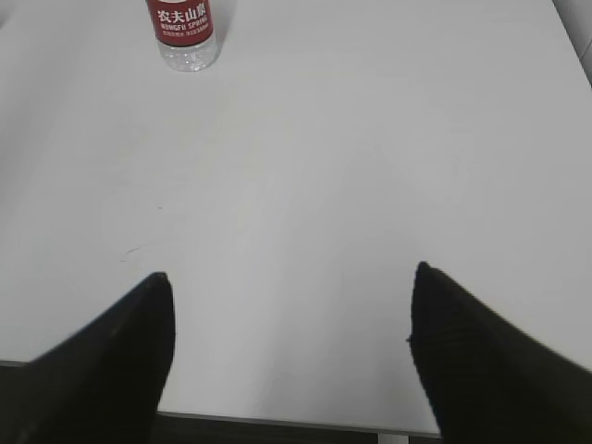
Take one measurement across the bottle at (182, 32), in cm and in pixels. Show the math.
Real size ≈ 5.9 cm
Edge pixels: (157, 38), (213, 27)
Size in pixels = √((213 - 157)² + (38 - 27)²) = 57 px
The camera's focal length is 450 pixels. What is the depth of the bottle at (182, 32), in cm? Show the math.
Distance from the camera = focal length · real size / size in pixels = 450 · 5.9 / 57 = 46.6 cm
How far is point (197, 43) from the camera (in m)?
0.484
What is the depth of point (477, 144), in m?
0.446
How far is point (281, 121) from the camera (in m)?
0.466
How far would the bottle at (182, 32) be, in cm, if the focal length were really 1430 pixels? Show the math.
Distance from the camera = focal length · real size / size in pixels = 1430 · 5.9 / 57 = 148.0 cm
